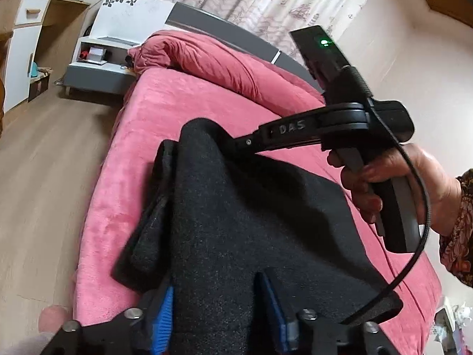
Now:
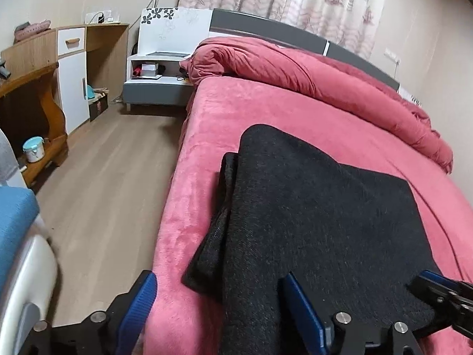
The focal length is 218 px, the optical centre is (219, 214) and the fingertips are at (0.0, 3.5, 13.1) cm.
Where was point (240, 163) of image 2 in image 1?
[181, 151]
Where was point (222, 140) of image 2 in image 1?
[159, 130]
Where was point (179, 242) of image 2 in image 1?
[108, 230]
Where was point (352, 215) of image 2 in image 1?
[292, 214]
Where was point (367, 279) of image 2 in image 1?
[312, 277]
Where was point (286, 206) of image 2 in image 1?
[229, 200]
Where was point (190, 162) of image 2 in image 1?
[124, 148]
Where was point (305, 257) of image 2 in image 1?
[255, 253]
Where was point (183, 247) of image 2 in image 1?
[113, 237]
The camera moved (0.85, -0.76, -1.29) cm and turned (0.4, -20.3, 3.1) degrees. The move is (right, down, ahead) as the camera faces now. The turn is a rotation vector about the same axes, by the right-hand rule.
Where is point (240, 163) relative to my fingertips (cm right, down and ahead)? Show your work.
Match in image 1: (181, 151)
Lens distortion: too large to triangulate
Depth: about 19.7 cm
Right of the camera = (x - centre x) * depth / focal length = (240 - 219) * 19.7 / 218 = 1.9 cm
Down from the camera = (y - centre y) * depth / focal length = (163 - 214) * 19.7 / 218 = -4.6 cm
Offset = (right, down, depth) - fingertips = (1.9, -4.6, 19.7) - (0.0, 3.5, 13.1) = (1.9, -8.1, 6.6) cm
Between the fingers? no
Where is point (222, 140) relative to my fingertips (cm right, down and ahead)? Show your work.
Match in image 1: (159, 130)
Lens distortion: too large to triangulate
Depth: about 34.4 cm
Right of the camera: about 0.6 cm
Down from the camera: about -12.1 cm
Offset = (right, down, depth) - fingertips = (0.6, -12.1, 34.4) - (0.0, 3.5, 13.1) = (0.6, -15.6, 21.3) cm
Between the fingers? no
